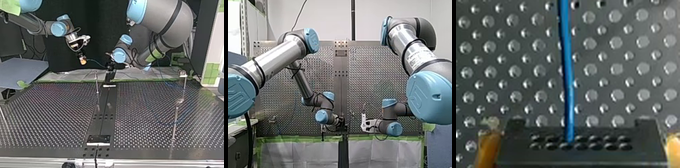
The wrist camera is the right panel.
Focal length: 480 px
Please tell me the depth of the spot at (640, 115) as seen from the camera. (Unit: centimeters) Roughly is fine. approx. 36 centimeters
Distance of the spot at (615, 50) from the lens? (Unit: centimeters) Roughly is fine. approx. 36 centimeters
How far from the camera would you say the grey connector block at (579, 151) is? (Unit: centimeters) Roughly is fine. approx. 12 centimeters
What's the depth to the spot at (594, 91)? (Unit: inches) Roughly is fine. approx. 15 inches
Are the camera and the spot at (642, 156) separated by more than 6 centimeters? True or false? true
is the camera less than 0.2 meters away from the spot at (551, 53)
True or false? false
